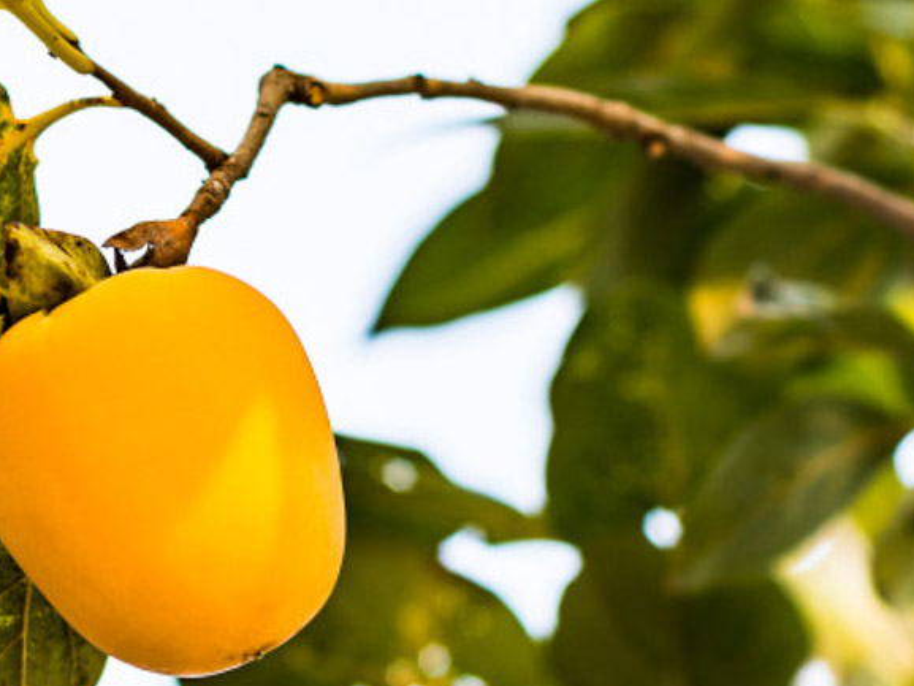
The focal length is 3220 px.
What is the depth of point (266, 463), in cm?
52.0
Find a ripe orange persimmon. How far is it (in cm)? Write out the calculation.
Location: (162, 466)
Edges: (67, 300), (266, 648)
Span in pixels = √((266 − 67)² + (648 − 300)²) = 401 px
Physical span ≈ 6.4 cm
Depth = focal length × physical span ÷ span in pixels = 3220 × 6.4 ÷ 401 = 51.4 cm
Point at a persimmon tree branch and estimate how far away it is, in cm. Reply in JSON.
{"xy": [655, 143], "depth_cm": 60.8}
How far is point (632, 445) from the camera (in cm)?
89.9
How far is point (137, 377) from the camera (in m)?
0.507
